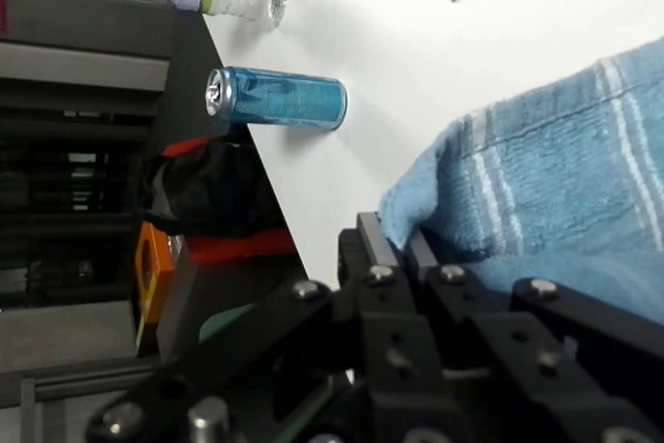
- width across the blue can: 6.1 cm.
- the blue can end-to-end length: 17.2 cm.
